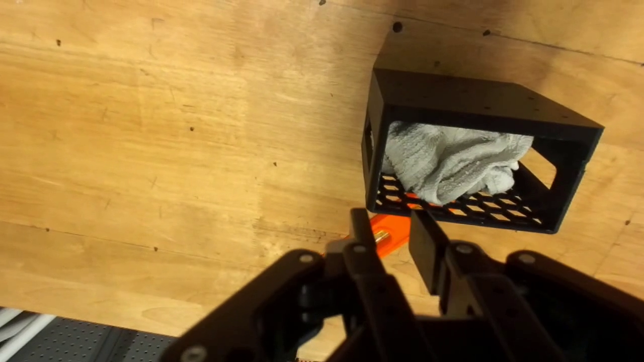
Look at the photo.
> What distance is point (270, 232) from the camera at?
17.1 inches
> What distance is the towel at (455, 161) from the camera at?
10.5 inches
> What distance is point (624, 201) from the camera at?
15.2 inches
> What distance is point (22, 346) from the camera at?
39.0 inches
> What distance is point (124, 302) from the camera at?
19.9 inches
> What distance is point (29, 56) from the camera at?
14.3 inches
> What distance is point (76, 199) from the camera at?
17.2 inches
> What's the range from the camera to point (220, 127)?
15.1 inches
